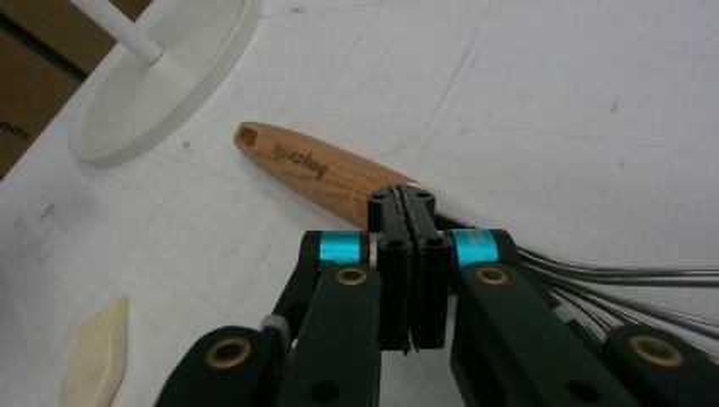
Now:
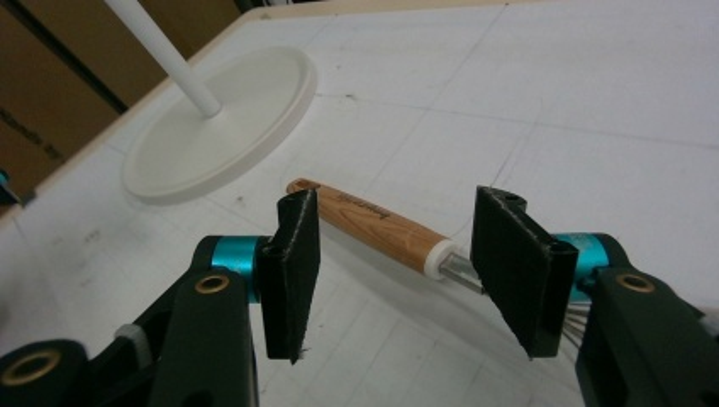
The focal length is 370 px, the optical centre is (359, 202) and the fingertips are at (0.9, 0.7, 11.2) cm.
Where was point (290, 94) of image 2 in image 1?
[232, 19]
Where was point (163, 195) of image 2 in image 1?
[109, 154]
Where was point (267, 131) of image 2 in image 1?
[208, 65]
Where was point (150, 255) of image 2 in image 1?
[101, 220]
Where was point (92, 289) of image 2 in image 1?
[49, 264]
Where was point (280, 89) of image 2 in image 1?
[221, 17]
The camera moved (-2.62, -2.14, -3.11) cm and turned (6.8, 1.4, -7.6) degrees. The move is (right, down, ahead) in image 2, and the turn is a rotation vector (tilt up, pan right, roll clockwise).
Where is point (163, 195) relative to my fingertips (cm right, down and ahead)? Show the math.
Match in image 1: (109, 154)
Lens distortion: small
Without the rotation = (109, 154) rotated by (-6.8, -1.4, 7.6) degrees = (105, 164)
Parallax in x = 105 - 163 = -58 px
Pixels from centre = 105 - 359 = -254 px
Depth = (focal length * move right - pixels from centre * move ahead) / parallax = (370 * (-2.62) - (-254) * (-3.11)) / (-58) = (-969.4 - 789.94) / (-58) = -1759.34 / (-58) = 30.3 cm
Right of the camera ≈ -16.2 cm
Down from the camera ≈ -0.6 cm
From the fingertips = (right, down, depth) - fingertips = (-16.2, -0.6, 30.3) - (0.9, 0.7, 11.2) = (-17.1, -1.3, 19.1) cm
If I closed now, would that point be between the fingertips? no
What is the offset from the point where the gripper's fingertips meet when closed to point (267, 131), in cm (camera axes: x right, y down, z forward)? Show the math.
Match in image 1: (208, 65)
Lens distortion: small
Without the rotation = (208, 65) rotated by (-6.8, -1.4, 7.6) degrees = (220, 93)
Parallax in x = 220 - 267 = -47 px
Pixels from centre = 220 - 359 = -139 px
Depth = (focal length * move right - pixels from centre * move ahead) / parallax = (370 * (-2.62) - (-139) * (-3.11)) / (-47) = (-969.4 - 432.29) / (-47) = -1401.69 / (-47) = 29.8 cm
Right of the camera = (x - centre x) * depth / focal length = (267 - 359) * 29.8 / 370 = -7.4 cm
Down from the camera = (y - centre y) * depth / focal length = (131 - 202) * 29.8 / 370 = -5.7 cm
From the fingertips = (right, down, depth) - fingertips = (-7.4, -5.7, 29.8) - (0.9, 0.7, 11.2) = (-8.3, -6.4, 18.6) cm
If I closed now, would that point be between the fingertips? no
